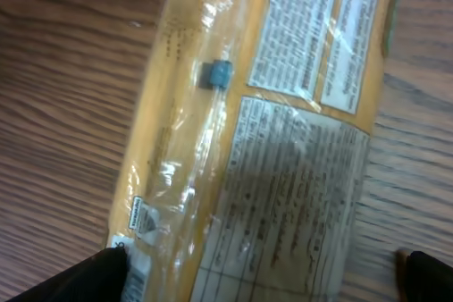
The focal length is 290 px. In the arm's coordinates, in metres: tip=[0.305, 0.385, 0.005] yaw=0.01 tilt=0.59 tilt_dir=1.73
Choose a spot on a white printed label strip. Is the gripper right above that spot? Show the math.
White printed label strip: pixel (348, 54)
Spot straight below the gripper: (266, 266)
Gap right in the image ≈ 0.026 m
Gap up in the image ≈ 0.064 m
Image right, in the arm's axes = (cos(yaw), sin(yaw)) = (cos(0.01), sin(0.01)) = (1.000, 0.010)
Image up, in the arm's axes = (-sin(yaw), cos(yaw)) = (-0.010, 1.000)
Move = gap right × image right + gap up × image up = 0.026 × (1.000, 0.010) + 0.064 × (-0.010, 1.000) = (0.025, 0.064) m
Goal = tip + move = (0.305, 0.385) + (0.025, 0.064) = (0.330, 0.449) m
Length of the move = √(0.025² + 0.064²) = 0.069 m
Lined up (within 0.02 m)? 0.069 ≥ 0.02, so no
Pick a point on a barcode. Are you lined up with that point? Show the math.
Barcode: pixel (133, 290)
Spot straight below the gripper: (266, 266)
Gap right in the image ≈ -0.037 m
Gap up in the image ≈ -0.005 m
Image right, in the arm's axes = (cos(yaw), sin(yaw)) = (cos(0.01), sin(0.01)) = (1.000, 0.010)
Image up, in the arm's axes = (-sin(yaw), cos(yaw)) = (-0.010, 1.000)
Move = gap right × image right + gap up × image up = -0.037 × (1.000, 0.010) + (-0.005) × (-0.010, 1.000) = (-0.037, -0.005) m
Goal = tip + move = (0.305, 0.385) + (-0.037, -0.005) = (0.268, 0.380) m
Length of the move = √((-0.037)² + (-0.005)²) = 0.037 m
Lined up (within 0.02 m)? 0.037 ≥ 0.02, so no
